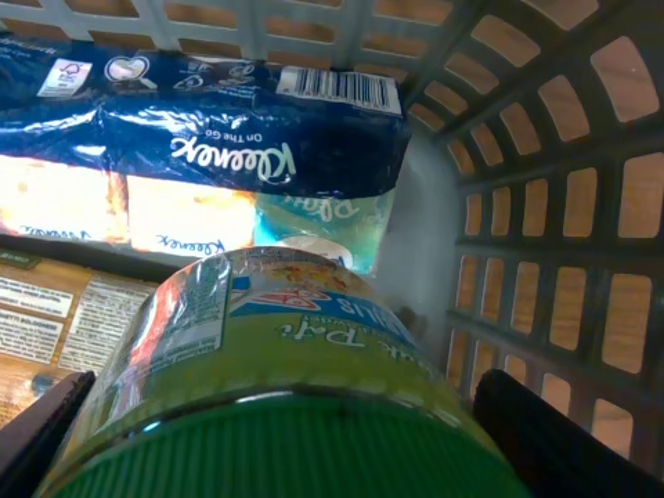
Input: Give the range difference of the point at [473, 285] relative to the point at [549, 67]. No need to be exact.
Output: 64 mm
Input: Which one's nearer, the point at [58, 375] or the point at [631, 358]?
Output: The point at [631, 358]
Input: Length of the straight line joining the point at [394, 174] and the point at [299, 197]? No need to be exact.
Output: 38 mm
